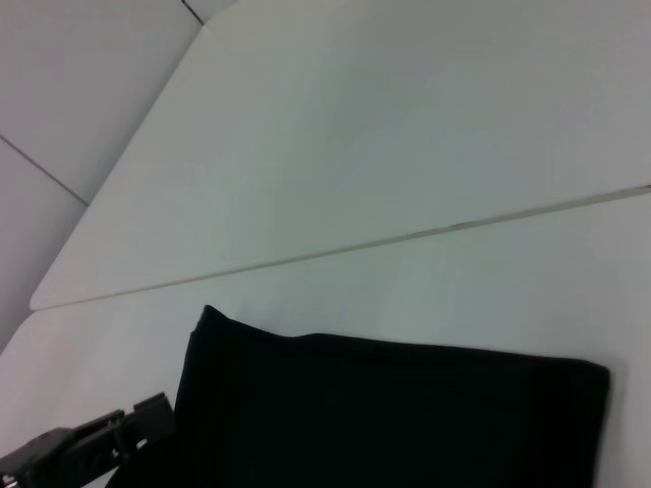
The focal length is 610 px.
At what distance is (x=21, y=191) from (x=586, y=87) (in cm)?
70.5

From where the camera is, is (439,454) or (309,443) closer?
(439,454)

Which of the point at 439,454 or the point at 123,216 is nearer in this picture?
the point at 439,454

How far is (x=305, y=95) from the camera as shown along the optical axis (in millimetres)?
651

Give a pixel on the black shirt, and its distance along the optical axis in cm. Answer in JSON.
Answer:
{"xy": [387, 406], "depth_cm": 33.1}

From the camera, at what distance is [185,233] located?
62.3 centimetres

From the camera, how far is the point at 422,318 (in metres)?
0.359

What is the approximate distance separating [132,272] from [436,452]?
0.435 meters

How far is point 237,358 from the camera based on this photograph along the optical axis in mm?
431

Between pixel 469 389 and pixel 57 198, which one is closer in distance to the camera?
pixel 469 389

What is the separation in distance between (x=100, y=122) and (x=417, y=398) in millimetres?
752

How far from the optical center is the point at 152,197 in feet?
2.419

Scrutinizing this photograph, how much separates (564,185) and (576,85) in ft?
0.286

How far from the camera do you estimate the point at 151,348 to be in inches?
20.69

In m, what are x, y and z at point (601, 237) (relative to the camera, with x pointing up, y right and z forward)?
(0.005, 0.139, 0.320)

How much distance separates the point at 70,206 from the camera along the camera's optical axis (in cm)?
86.5

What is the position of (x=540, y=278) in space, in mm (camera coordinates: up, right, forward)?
(-17, 110, 327)

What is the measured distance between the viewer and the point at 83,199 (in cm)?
88.2
